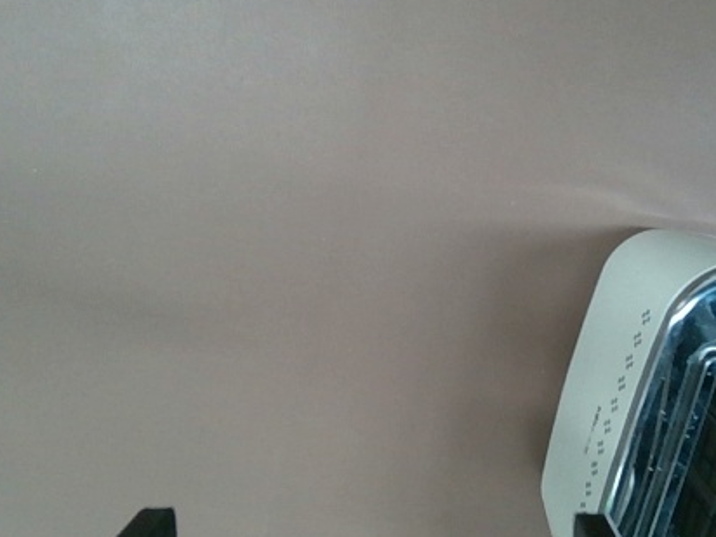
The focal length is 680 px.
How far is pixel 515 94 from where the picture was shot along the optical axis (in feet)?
1.580

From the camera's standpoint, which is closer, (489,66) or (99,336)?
(489,66)

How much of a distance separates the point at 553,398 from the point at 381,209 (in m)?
0.200

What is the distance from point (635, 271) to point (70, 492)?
1.601ft

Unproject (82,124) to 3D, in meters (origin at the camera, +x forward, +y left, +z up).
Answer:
(0.529, 0.206, 0.108)

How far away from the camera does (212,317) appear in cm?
54.1

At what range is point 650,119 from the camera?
471 mm

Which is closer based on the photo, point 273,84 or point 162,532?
point 162,532

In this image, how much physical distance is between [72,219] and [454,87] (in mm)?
310

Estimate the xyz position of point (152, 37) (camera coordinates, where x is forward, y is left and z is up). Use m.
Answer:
(0.511, 0.149, 0.169)

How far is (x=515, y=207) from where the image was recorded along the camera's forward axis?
1.624ft

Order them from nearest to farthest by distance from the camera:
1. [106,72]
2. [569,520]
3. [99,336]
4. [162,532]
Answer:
[162,532], [569,520], [106,72], [99,336]

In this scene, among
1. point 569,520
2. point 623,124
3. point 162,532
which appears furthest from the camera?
point 623,124

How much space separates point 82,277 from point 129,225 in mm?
58

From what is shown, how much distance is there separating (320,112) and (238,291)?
0.496 feet

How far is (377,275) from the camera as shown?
51.7cm

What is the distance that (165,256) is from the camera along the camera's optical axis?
1.764 feet

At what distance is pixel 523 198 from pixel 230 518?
0.356 meters

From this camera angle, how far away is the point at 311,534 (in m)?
0.562

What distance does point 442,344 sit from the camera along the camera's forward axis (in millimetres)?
520

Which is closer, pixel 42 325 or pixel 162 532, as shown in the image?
pixel 162 532

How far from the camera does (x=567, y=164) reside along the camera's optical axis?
0.485 meters

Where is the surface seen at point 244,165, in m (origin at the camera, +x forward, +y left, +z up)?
(0.517, 0.084, 0.077)
